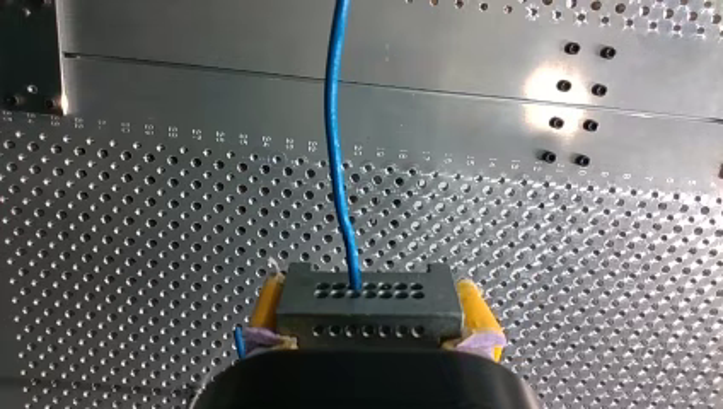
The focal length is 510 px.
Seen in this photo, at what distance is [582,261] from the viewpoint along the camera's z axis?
0.48 m

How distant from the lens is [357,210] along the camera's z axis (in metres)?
0.47

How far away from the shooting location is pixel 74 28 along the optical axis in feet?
1.36

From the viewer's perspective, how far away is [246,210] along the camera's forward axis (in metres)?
0.47

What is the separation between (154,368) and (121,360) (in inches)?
1.27

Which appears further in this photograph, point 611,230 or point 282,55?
point 611,230

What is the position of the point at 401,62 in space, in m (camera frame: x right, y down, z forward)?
(0.031, -0.130, 0.425)

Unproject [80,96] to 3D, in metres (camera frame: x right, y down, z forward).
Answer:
(-0.237, -0.103, 0.432)

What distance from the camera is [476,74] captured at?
0.43 metres

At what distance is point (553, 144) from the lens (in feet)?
1.47

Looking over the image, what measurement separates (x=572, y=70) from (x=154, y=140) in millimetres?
358

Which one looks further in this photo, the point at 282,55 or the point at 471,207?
the point at 471,207

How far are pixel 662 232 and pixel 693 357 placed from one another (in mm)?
144

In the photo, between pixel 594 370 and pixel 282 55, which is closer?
pixel 282 55

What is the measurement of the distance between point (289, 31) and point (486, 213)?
23.2 cm

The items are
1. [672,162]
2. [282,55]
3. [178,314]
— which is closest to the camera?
[282,55]

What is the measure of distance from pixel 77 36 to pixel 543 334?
1.622ft

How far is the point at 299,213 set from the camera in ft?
1.53

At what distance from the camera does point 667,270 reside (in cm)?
48.8

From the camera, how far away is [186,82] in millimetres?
429

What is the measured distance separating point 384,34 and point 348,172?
0.12m

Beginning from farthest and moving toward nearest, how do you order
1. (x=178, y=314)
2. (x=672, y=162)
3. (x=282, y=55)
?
(x=178, y=314)
(x=672, y=162)
(x=282, y=55)

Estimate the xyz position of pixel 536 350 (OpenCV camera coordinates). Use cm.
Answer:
(17.2, 13.0, 51.2)
